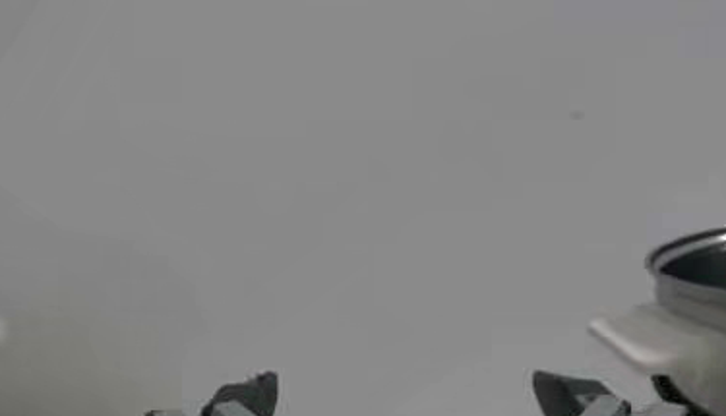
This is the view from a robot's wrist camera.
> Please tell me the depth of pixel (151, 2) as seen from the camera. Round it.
Roughly 65 cm from the viewpoint.
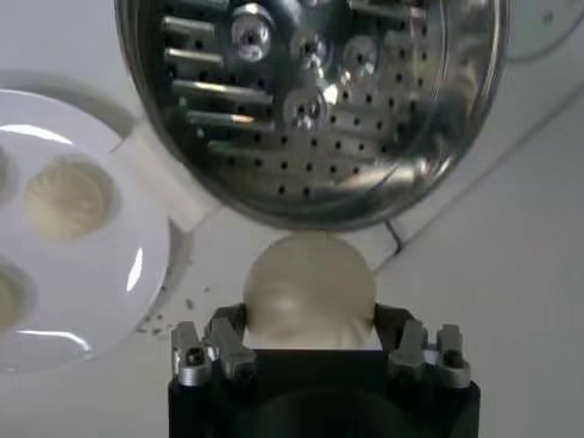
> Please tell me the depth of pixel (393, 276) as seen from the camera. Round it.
Roughly 59 cm from the viewpoint.
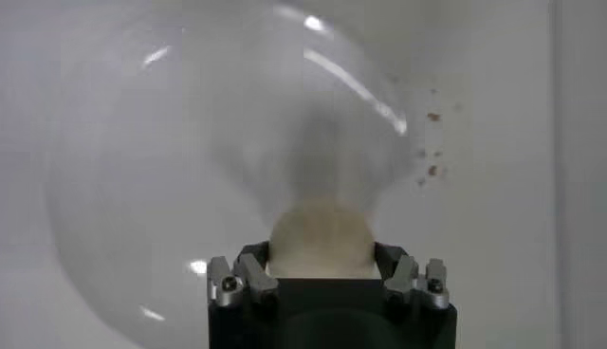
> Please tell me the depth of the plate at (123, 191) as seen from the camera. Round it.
Roughly 27 cm from the viewpoint.
